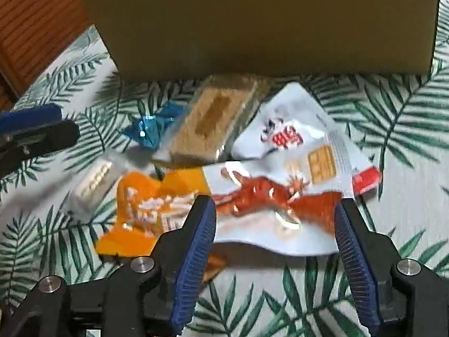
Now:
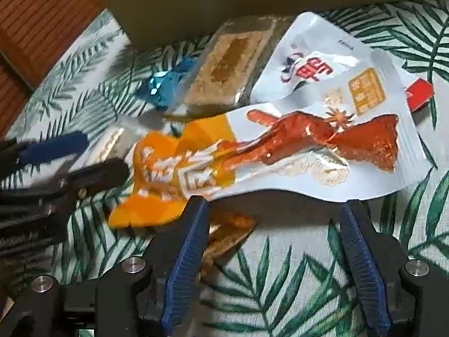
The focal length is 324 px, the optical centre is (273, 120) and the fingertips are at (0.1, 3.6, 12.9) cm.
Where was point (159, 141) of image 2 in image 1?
[144, 184]
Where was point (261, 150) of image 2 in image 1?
[231, 205]
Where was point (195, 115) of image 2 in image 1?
[177, 163]
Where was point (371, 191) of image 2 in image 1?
[318, 248]
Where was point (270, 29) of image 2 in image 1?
[250, 91]
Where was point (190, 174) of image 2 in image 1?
[171, 218]
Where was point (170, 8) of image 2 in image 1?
[161, 50]
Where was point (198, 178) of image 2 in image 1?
[177, 223]
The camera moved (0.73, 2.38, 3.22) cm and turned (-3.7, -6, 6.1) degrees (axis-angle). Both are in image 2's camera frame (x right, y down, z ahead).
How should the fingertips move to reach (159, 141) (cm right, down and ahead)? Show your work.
In image 1: (144, 184)
Lens distortion: too large to triangulate
Depth by eye ≈ 18.1 cm
Right of the camera ≈ -6.7 cm
Down from the camera ≈ 1.3 cm
Offset = (right, down, depth) − fingertips = (-6.7, 1.3, 18.1) − (0.1, 3.6, 12.9) = (-6.8, -2.3, 5.2) cm
Is that point where the fingertips would close? no
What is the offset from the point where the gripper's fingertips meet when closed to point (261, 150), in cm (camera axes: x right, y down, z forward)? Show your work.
In image 1: (231, 205)
Lens distortion: too large to triangulate
Depth by eye ≈ 14.8 cm
Right of the camera = (x − centre x) × depth / focal length = (261 − 273) × 14.8 / 324 = -0.5 cm
Down from the camera = (y − centre y) × depth / focal length = (150 − 120) × 14.8 / 324 = 1.4 cm
Offset = (right, down, depth) − fingertips = (-0.5, 1.4, 14.8) − (0.1, 3.6, 12.9) = (-0.6, -2.2, 1.9) cm
Is that point where the fingertips would close? no
